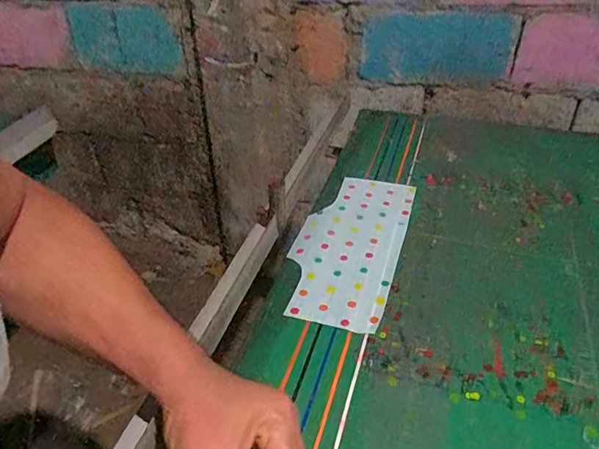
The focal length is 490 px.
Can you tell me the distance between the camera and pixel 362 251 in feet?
2.04

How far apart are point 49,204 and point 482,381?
0.42m

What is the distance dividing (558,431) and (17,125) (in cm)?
73.8

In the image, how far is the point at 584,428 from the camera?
42.4cm

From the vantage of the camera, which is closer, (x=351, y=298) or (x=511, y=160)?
(x=351, y=298)

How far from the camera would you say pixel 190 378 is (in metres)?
0.37

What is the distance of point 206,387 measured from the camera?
36.2 cm

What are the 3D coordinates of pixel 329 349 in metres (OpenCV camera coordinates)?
(0.032, 0.131, 0.514)

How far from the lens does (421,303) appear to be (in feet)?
1.78

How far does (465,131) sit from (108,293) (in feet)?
2.17

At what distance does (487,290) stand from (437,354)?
0.427 feet

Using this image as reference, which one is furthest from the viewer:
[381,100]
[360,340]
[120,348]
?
[381,100]

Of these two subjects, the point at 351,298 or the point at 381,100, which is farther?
the point at 381,100

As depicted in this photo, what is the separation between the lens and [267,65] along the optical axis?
2.674 ft

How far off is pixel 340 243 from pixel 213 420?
33.5 cm

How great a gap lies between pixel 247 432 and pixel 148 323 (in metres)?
0.12

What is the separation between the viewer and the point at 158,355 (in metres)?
0.38

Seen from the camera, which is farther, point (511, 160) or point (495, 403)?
point (511, 160)

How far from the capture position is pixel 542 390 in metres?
0.45

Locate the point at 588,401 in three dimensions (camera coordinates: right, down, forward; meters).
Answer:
(0.261, 0.160, 0.444)

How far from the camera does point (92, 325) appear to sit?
38.7 centimetres

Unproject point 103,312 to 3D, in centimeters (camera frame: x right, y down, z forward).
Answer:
(-15.7, 7.1, 39.1)

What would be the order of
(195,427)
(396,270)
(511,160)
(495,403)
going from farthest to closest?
(511,160), (396,270), (495,403), (195,427)
